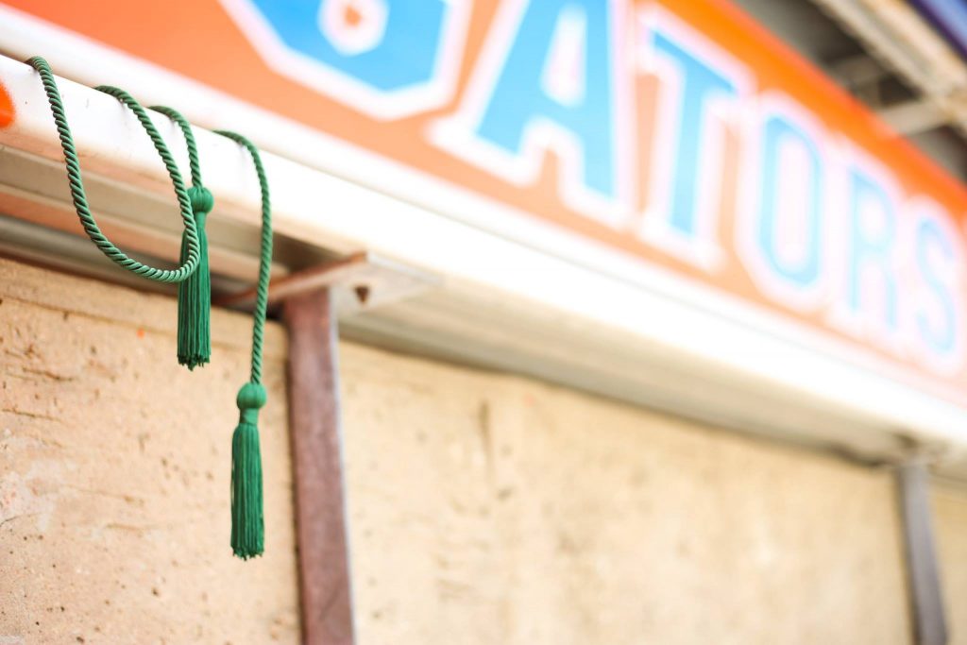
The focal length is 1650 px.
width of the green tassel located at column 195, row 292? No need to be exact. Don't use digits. Two centimetres
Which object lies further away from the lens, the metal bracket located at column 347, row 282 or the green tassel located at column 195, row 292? The metal bracket
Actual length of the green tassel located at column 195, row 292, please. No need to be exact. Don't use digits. Eleven centimetres
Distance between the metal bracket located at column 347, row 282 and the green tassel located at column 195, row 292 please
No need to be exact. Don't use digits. Twenty-three centimetres
